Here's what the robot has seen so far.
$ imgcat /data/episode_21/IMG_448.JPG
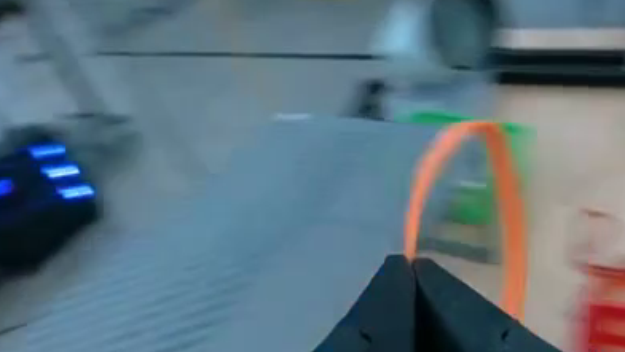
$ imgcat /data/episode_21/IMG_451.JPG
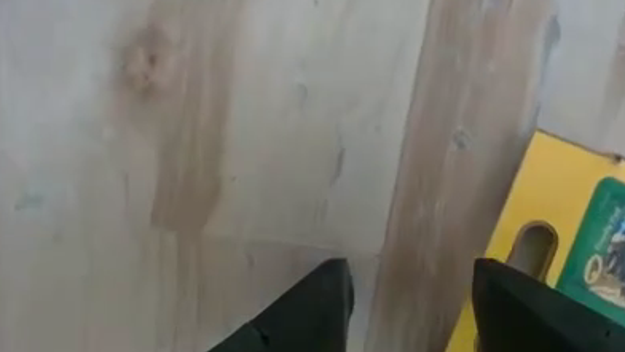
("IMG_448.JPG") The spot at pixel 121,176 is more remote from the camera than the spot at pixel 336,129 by 234 centimeters.
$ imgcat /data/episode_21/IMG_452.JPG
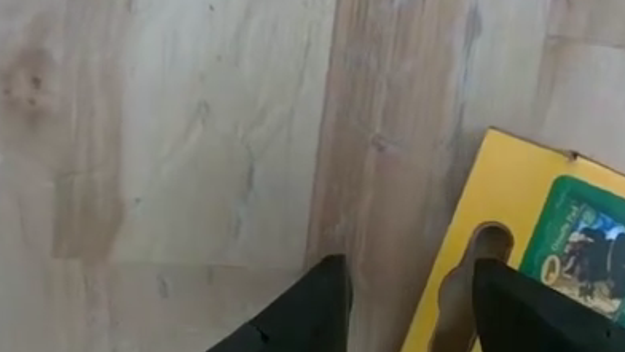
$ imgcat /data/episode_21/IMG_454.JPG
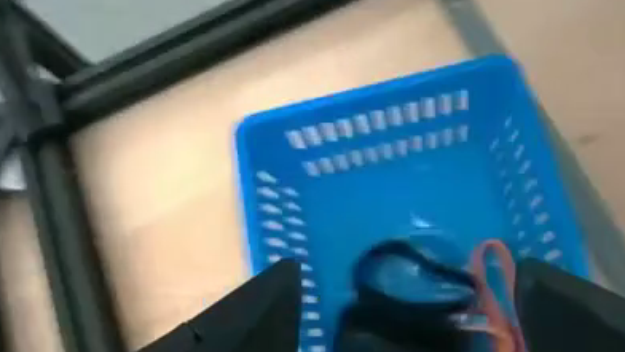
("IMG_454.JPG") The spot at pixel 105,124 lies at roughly 29 centimeters from the camera.
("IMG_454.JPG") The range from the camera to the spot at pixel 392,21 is 27 centimeters.
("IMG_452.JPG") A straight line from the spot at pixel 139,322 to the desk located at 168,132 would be 3 centimeters long.
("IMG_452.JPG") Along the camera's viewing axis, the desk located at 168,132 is 8 centimeters out.
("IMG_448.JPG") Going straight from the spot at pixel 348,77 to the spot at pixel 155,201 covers 127 centimeters.
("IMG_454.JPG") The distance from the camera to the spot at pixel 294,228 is 22 centimeters.
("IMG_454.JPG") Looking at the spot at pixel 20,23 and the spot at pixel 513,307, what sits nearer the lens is the spot at pixel 513,307.
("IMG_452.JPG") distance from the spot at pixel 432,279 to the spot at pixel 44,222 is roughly 7 centimeters
